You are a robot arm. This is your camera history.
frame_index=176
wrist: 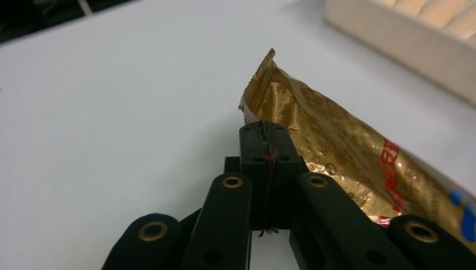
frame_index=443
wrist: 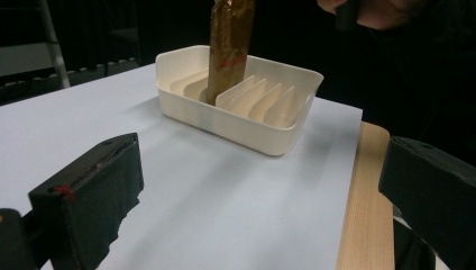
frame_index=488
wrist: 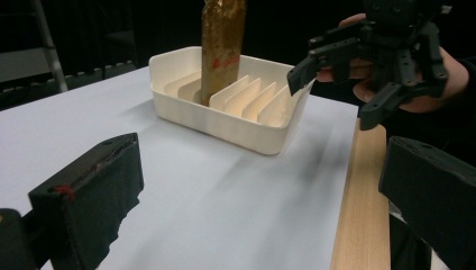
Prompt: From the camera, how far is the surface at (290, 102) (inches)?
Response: Approx. 16.3 in

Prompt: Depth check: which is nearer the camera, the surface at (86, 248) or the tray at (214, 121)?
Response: The surface at (86, 248)

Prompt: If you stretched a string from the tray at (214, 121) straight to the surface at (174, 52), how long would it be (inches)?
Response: Approx. 6.3 in

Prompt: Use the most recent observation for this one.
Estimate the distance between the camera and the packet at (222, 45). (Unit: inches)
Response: Approx. 12.9 in

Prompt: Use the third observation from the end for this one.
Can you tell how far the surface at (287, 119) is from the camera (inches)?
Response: Approx. 5.2 in

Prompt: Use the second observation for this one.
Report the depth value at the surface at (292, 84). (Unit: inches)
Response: Approx. 15.8 in

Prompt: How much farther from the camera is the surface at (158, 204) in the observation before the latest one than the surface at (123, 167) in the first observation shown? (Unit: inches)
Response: 2.1 in

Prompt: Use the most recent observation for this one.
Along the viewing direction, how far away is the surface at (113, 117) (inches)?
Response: Approx. 15.2 in

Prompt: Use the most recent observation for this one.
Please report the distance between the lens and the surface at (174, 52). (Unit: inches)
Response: Approx. 16.2 in

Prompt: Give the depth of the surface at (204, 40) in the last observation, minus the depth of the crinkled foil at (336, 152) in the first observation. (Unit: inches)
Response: 7.8 in

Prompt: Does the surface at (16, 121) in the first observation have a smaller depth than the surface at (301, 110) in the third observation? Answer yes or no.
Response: Yes

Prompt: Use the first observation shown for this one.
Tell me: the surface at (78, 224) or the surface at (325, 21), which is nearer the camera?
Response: The surface at (78, 224)

